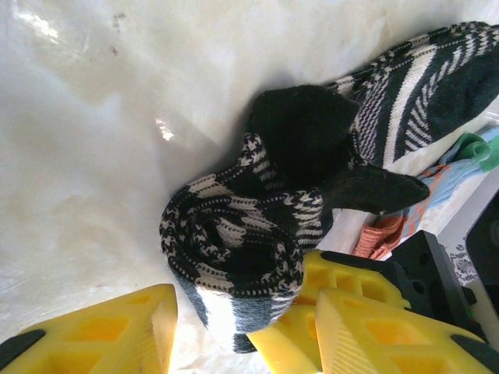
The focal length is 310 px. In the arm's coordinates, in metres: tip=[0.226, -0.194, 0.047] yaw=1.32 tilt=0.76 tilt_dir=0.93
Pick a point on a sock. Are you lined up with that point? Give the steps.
Sock: at (473, 155)
Going straight down, the gripper lands at: (247, 301)
Gap right in the image ≈ 0.312 m
Gap up in the image ≈ -0.089 m (measured in the arm's xy plane; from this camera angle, the point appears above the landing spot)
Image right, in the arm's axes = (cos(yaw), sin(yaw)) = (cos(1.32), sin(1.32)) = (0.248, 0.969)
Image up, in the arm's axes = (-sin(yaw), cos(yaw)) = (-0.969, 0.248)
Move = gap right × image right + gap up × image up = 0.312 × (0.248, 0.969) + (-0.089) × (-0.969, 0.248) = (0.164, 0.280) m
New position = tip + move = (0.226, -0.194) + (0.164, 0.280) = (0.390, 0.086) m
Distance to move = √(0.164² + 0.280²) = 0.324 m
Lined up (within 0.02 m)? 0.324 ≥ 0.02, so no
